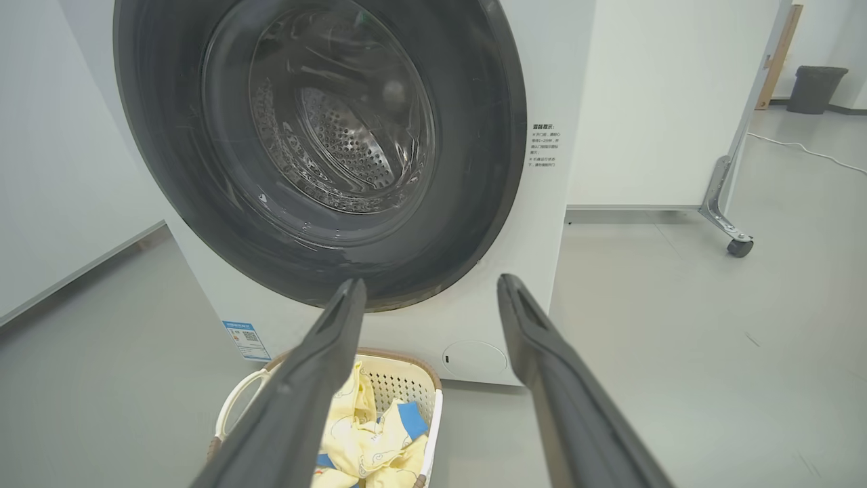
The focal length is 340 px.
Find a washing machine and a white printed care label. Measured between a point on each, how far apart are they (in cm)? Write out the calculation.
Washing machine: pixel (347, 127), depth ≈ 43.7 cm
White printed care label: pixel (543, 148), depth ≈ 37.0 cm
Difference across the image ≈ 23.6 cm
Depth difference = 43.7 - 37.0 = 6.7 cm
Total distance = √(difference across the image² + depth difference²) = √(23.6² + 6.7²) = 24.5 cm
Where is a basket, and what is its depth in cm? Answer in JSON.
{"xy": [404, 380], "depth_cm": 54.4}
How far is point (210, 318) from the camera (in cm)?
84.7
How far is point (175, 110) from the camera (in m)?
0.41
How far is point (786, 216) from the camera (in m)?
1.07
